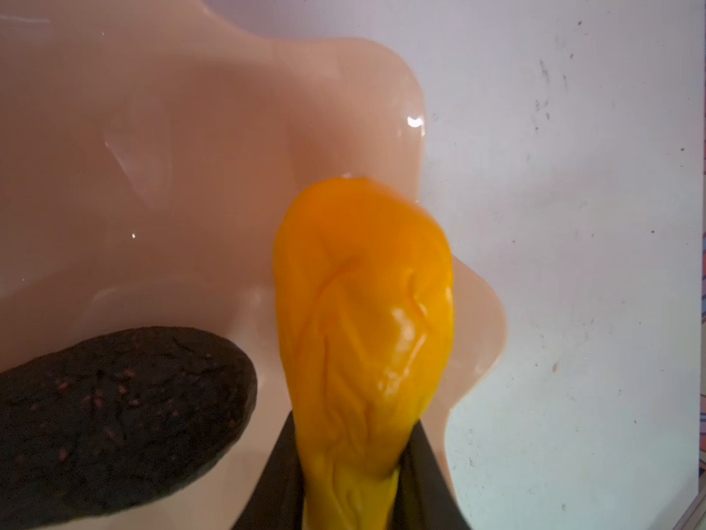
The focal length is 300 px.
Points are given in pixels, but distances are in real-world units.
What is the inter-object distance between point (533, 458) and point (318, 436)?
0.289 m

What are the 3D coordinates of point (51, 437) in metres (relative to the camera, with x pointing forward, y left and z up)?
(0.075, 0.080, -0.042)

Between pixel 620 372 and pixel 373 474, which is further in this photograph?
pixel 620 372

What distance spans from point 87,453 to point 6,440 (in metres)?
0.018

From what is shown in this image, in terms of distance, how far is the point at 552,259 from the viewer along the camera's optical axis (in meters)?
0.257

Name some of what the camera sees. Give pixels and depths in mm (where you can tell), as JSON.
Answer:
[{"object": "black avocado", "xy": [81, 413], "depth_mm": 78}, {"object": "yellow-orange elongated fruit", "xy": [364, 321]}]

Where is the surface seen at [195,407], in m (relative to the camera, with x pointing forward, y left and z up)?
(0.091, 0.050, -0.042)

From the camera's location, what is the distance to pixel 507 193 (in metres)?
0.226

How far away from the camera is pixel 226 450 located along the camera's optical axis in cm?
10.0

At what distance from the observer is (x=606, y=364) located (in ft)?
1.026

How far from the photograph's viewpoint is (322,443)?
0.204 ft

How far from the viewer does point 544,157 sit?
0.795 feet

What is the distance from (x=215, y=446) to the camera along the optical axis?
96 mm

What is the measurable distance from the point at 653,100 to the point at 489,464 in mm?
371

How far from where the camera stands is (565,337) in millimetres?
276

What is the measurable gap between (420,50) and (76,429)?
0.224 m

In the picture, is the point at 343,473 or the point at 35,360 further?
the point at 35,360
